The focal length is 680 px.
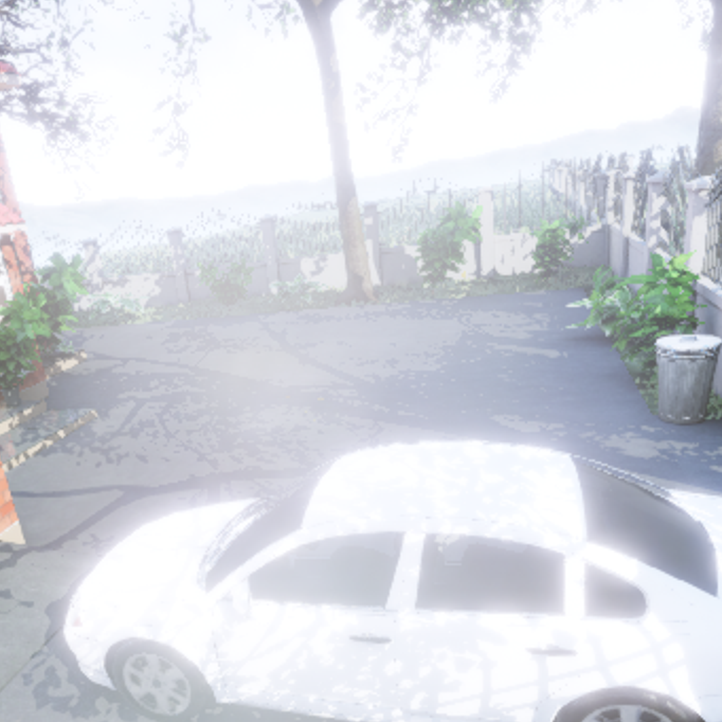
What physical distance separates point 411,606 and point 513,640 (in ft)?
1.76

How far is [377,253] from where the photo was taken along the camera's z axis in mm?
21492

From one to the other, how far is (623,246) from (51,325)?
1311cm

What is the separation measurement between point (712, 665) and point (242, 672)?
2.48m

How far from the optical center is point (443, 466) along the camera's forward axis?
425 cm

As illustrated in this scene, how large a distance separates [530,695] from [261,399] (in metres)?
8.34

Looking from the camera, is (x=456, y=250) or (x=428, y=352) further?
(x=456, y=250)

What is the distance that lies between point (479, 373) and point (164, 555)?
7.89 m

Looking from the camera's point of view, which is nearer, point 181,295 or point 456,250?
point 456,250

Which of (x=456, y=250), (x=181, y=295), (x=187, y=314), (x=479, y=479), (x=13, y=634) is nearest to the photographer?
(x=479, y=479)

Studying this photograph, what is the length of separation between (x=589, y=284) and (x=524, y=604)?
15283mm

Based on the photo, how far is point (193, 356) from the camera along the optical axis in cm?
1518

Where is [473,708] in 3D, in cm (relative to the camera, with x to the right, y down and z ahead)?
(61, 191, 360)

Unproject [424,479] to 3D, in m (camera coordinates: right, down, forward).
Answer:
(0.36, 0.73, 4.09)

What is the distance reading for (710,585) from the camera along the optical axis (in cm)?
356

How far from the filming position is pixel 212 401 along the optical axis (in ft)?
37.7

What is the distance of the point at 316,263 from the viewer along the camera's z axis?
72.3 feet

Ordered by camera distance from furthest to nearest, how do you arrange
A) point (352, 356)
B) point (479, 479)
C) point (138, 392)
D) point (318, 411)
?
point (352, 356) > point (138, 392) > point (318, 411) > point (479, 479)

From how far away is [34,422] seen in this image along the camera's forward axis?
10.7m

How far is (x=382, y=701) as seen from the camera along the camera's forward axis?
371cm

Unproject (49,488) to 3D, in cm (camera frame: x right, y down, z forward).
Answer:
(-407, 165, 824)

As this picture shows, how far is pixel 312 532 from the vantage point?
376 centimetres

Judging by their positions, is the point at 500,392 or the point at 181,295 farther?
the point at 181,295
